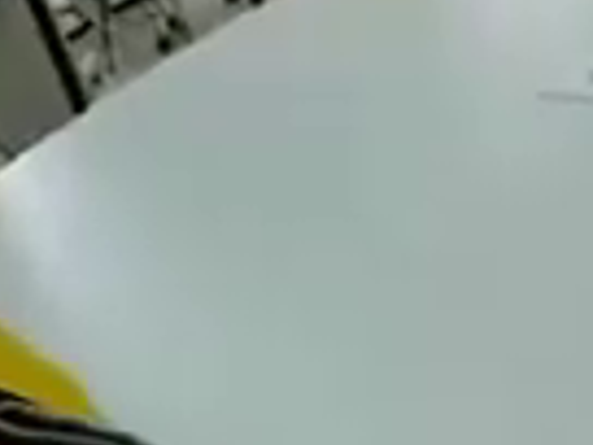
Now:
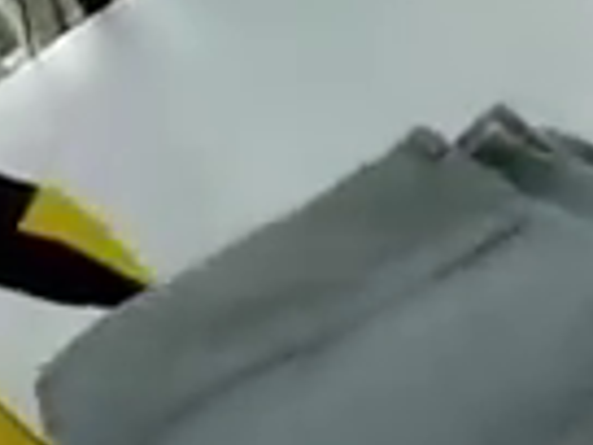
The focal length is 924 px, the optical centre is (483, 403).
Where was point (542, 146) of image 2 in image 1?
out of view
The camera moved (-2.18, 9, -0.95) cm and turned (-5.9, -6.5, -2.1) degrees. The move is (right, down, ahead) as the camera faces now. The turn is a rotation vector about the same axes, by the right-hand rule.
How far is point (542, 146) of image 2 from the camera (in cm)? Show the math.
Match in image 1: out of view, so can't triangulate
Depth by eye ≈ 25.9 cm
